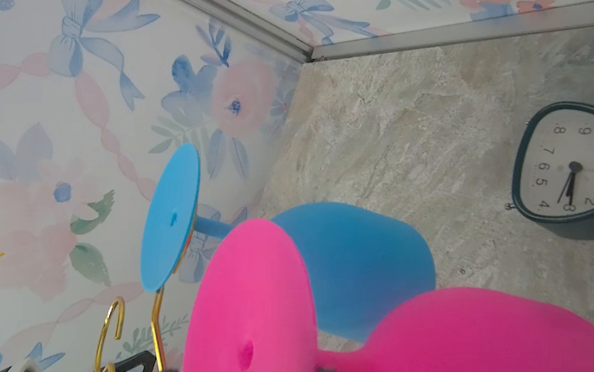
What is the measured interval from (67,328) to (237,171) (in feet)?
1.259

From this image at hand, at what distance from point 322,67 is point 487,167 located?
1.185ft

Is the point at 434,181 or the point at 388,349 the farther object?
the point at 434,181

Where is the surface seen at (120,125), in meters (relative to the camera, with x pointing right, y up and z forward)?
(-0.299, 0.094, 0.653)

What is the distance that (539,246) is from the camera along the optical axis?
0.372m

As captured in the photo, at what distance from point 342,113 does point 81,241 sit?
18.25 inches

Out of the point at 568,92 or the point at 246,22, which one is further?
the point at 246,22

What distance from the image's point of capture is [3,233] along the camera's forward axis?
0.582m

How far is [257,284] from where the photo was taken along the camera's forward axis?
12.5 cm

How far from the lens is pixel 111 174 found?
0.657 meters

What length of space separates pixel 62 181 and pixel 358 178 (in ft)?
1.501

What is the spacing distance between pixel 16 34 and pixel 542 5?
66.9 centimetres

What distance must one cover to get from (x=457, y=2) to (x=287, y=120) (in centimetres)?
35.9

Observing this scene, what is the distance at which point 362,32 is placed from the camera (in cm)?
64.0

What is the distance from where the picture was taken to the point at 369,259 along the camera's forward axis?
0.809 feet

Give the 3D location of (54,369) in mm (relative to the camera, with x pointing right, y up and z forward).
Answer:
(-409, -288, 663)

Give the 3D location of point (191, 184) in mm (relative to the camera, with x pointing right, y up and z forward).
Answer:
(-53, 1, 198)

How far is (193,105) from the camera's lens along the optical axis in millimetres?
717

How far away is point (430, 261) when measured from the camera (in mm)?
270

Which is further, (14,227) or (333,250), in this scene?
(14,227)

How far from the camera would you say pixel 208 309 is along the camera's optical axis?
0.477 ft

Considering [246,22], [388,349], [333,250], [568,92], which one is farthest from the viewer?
[246,22]

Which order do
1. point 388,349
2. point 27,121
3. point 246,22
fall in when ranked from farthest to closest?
1. point 246,22
2. point 27,121
3. point 388,349
